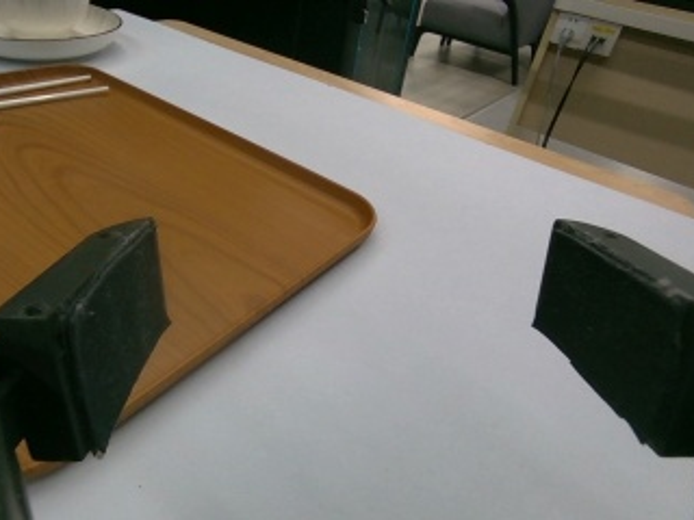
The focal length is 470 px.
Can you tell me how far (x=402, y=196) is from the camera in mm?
375

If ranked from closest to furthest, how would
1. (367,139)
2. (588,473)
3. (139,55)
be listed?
(588,473) → (367,139) → (139,55)

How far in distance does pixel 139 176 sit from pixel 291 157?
125 mm

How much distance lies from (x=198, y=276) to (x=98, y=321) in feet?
0.64

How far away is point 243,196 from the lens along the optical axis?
33.2cm

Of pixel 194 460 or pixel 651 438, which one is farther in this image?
pixel 194 460

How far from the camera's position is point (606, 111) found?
1.46 metres

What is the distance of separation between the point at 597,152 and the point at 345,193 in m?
1.46

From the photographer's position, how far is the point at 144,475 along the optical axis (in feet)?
0.57

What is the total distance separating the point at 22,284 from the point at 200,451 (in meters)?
0.14

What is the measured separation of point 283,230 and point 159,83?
294 millimetres

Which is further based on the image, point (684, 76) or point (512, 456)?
point (684, 76)

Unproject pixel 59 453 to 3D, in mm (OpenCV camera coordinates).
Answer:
(-44, 30, 70)

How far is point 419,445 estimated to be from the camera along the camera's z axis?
0.665 ft

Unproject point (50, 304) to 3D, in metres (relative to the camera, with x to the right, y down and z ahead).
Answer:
(-0.042, 0.006, 0.065)

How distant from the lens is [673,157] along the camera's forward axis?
143.3cm

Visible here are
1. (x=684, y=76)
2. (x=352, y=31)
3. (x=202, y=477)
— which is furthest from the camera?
(x=352, y=31)

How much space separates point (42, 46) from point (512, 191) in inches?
18.76

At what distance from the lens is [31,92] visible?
414 millimetres

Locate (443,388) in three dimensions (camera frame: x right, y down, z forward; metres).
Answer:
(0.046, 0.062, 0.229)

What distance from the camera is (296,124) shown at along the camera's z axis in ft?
1.49

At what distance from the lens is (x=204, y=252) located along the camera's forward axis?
277mm

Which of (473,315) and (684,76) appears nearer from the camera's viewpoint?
(473,315)
